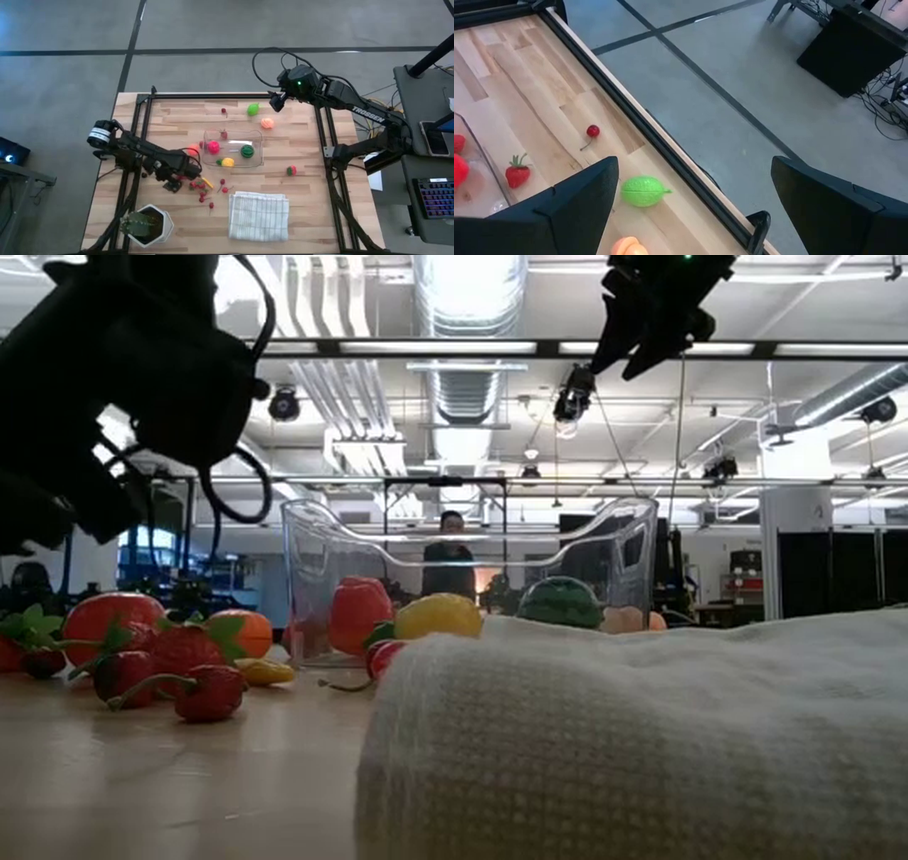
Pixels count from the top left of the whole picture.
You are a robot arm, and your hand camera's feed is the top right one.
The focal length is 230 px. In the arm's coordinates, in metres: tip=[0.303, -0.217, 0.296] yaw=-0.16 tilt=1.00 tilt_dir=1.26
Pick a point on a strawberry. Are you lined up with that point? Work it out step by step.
Strawberry: at (517, 174)
Where the gripper would land, going straight down: (641, 252)
Gap right in the picture ≈ -0.198 m
Gap up in the picture ≈ 0.094 m
Picture right, in the arm's axes = (cos(yaw), sin(yaw)) = (cos(-0.16), sin(-0.16)) = (0.987, -0.159)
Picture up, in the arm's axes = (-sin(yaw), cos(yaw)) = (0.159, 0.987)
Move = gap right * picture right + gap up * picture up = -0.198 * (0.987, -0.159) + 0.094 * (0.159, 0.987) = (-0.180, 0.124) m
Target = tip + move = (0.303, -0.217) + (-0.180, 0.124) = (0.123, -0.093) m
Distance to move = sqrt((-0.180)^2 + 0.124^2) = 0.219 m
Lined up (within 0.02 m)? 0.219 >= 0.02, so no
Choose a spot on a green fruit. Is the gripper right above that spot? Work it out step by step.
Green fruit: at (643, 191)
Where the gripper would land, going straight down: (641, 252)
Gap right in the picture ≈ -0.008 m
Gap up in the picture ≈ 0.080 m
Picture right, in the arm's axes = (cos(yaw), sin(yaw)) = (cos(-0.16), sin(-0.16)) = (0.987, -0.159)
Picture up, in the arm's axes = (-sin(yaw), cos(yaw)) = (0.159, 0.987)
Move = gap right * picture right + gap up * picture up = -0.008 * (0.987, -0.159) + 0.080 * (0.159, 0.987) = (0.005, 0.080) m
Target = tip + move = (0.303, -0.217) + (0.005, 0.080) = (0.308, -0.137) m
Distance to move = sqrt(0.005^2 + 0.080^2) = 0.080 m
Lined up (within 0.02 m)? 0.080 >= 0.02, so no
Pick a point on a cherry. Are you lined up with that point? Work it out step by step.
Cherry: at (592, 131)
Where the gripper would land, going straight down: (641, 252)
Gap right in the picture ≈ -0.111 m
Gap up in the picture ≈ 0.191 m
Picture right, in the arm's axes = (cos(yaw), sin(yaw)) = (cos(-0.16), sin(-0.16)) = (0.987, -0.159)
Picture up, in the arm's axes = (-sin(yaw), cos(yaw)) = (0.159, 0.987)
Move = gap right * picture right + gap up * picture up = -0.111 * (0.987, -0.159) + 0.191 * (0.159, 0.987) = (-0.079, 0.206) m
Target = tip + move = (0.303, -0.217) + (-0.079, 0.206) = (0.224, -0.011) m
Distance to move = sqrt((-0.079)^2 + 0.206^2) = 0.221 m
Lined up (within 0.02 m)? 0.221 >= 0.02, so no
